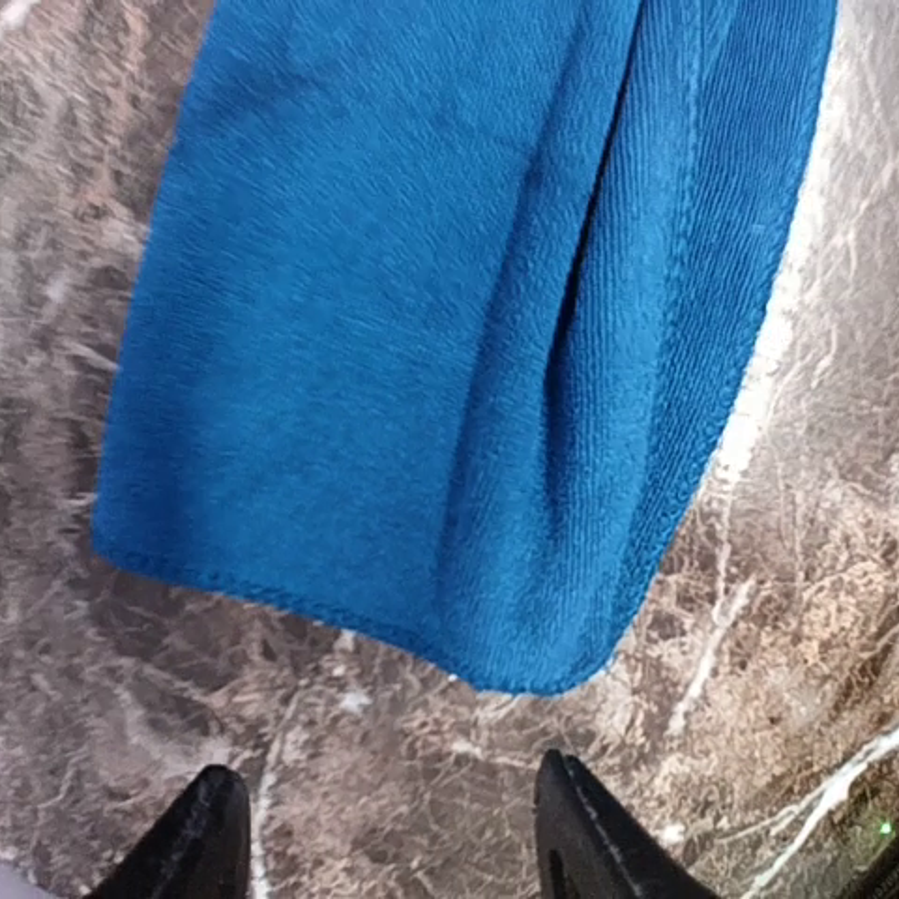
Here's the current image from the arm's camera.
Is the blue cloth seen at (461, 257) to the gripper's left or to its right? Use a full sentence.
The blue cloth seen at (461, 257) is positioned to the gripper's right.
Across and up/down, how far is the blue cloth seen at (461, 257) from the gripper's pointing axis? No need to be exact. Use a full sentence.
The in-plane displacement from the gripper axis to the blue cloth seen at (461, 257) amounts to 1 centimeter right and 7 centimeters up.
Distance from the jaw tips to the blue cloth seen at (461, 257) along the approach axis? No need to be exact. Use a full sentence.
To be level with the blue cloth seen at (461, 257), the gripper must still advance 7 centimeters.
